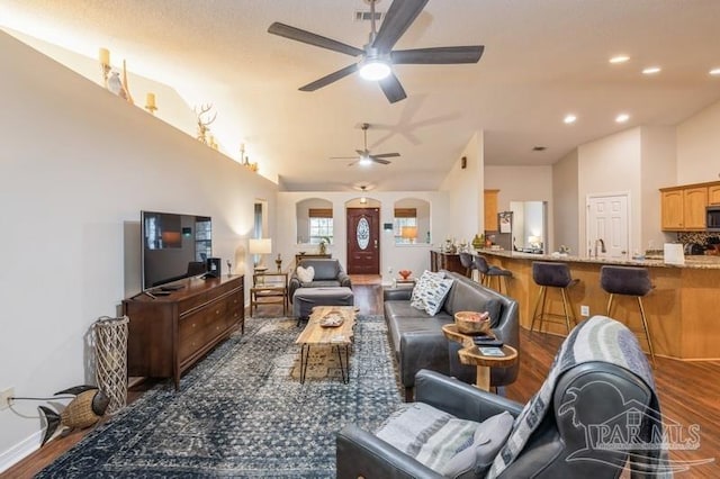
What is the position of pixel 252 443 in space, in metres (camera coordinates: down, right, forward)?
(1.26, -0.66, 2.07)

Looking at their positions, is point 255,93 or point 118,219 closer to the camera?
point 118,219

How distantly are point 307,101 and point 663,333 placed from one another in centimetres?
528

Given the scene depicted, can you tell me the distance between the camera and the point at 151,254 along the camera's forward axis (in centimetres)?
292

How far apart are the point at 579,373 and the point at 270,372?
2795mm

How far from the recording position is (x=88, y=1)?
244 centimetres

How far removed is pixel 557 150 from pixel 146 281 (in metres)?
7.56

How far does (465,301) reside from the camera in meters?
3.12

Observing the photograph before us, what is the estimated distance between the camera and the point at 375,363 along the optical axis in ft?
10.8

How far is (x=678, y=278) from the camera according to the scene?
3.37 m

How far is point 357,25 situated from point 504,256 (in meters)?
3.55

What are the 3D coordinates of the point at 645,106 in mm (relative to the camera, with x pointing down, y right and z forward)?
(-2046, 4377, 5148)

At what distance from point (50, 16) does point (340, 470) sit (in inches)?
144

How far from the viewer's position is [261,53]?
345 cm

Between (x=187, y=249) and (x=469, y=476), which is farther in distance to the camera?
(x=187, y=249)

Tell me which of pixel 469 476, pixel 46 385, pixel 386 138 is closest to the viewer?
pixel 469 476

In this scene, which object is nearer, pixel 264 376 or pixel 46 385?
pixel 46 385

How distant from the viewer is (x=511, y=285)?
16.1 ft

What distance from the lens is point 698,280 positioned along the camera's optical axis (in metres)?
3.32

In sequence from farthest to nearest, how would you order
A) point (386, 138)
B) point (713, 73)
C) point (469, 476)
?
point (386, 138) → point (713, 73) → point (469, 476)

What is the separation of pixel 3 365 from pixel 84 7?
2.51 meters

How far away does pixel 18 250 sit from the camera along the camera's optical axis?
6.51 feet

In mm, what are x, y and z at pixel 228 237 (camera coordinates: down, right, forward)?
(-27, -2069, 5297)
